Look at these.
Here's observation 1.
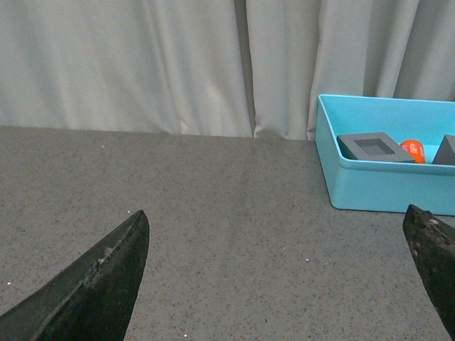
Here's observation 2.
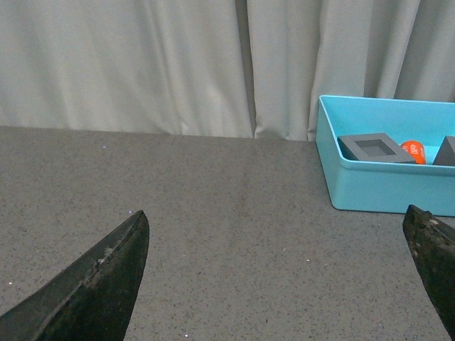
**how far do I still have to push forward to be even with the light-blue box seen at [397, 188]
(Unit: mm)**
293 millimeters.

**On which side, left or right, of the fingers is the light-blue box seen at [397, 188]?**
Right.

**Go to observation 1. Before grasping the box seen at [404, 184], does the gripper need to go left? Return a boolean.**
False

